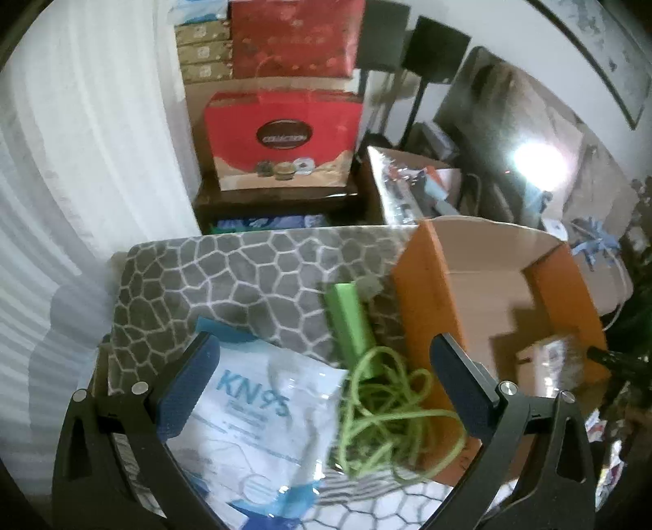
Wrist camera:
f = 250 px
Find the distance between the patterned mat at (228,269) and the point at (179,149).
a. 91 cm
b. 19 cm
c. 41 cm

c. 41 cm

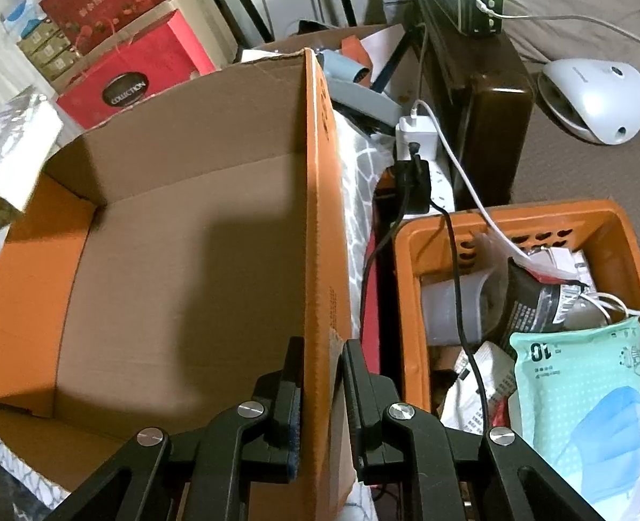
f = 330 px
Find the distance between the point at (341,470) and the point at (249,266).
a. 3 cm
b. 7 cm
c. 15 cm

c. 15 cm

